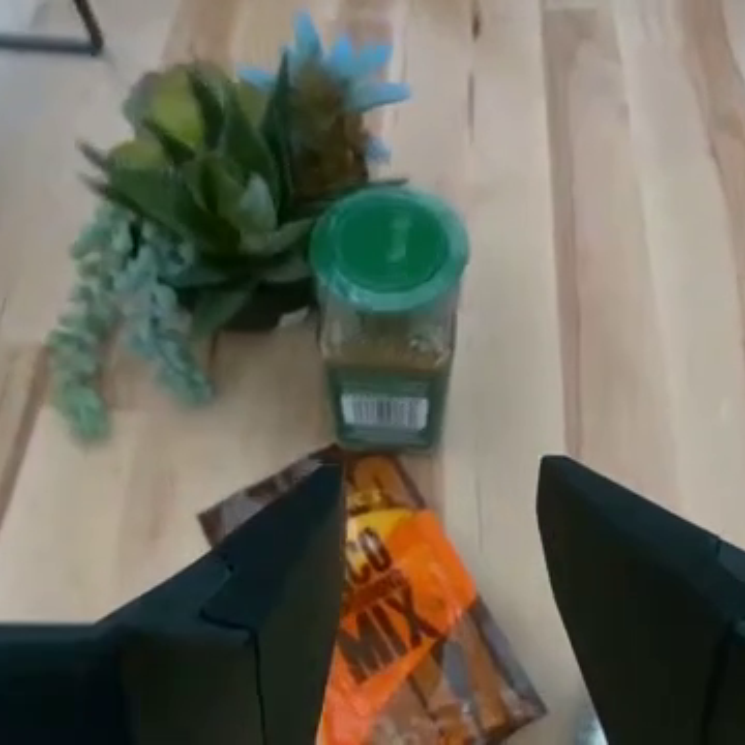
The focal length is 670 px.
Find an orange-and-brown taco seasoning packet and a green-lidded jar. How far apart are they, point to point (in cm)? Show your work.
Orange-and-brown taco seasoning packet: at (429, 683), depth ≈ 20.8 cm
Green-lidded jar: at (388, 236), depth ≈ 18.8 cm
Difference in the image plane ≈ 13.6 cm
Depth difference = 20.8 − 18.8 = 2.0 cm
Straight-line distance = √(difference in the image plane² + depth difference²) = √(13.6² + 2.0²) = 13.7 cm
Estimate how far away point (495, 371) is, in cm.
28.8
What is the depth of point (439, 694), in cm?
20.6
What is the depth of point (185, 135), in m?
0.249
